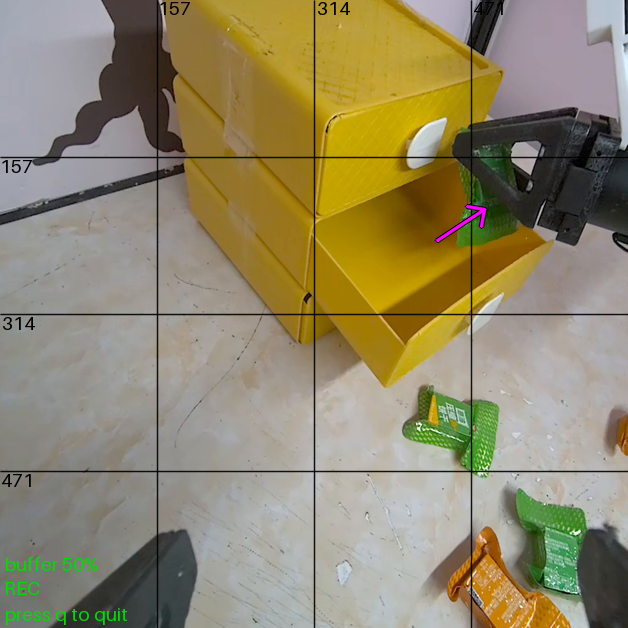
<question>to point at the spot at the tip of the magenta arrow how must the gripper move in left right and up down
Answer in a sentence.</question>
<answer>Lining the jaws up with the spot at the tip of the magenta arrow requires a translation of 80 millimetres to the right and 12 millimetres up.</answer>
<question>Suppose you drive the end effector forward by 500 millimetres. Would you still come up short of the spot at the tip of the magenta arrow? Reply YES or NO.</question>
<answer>NO</answer>
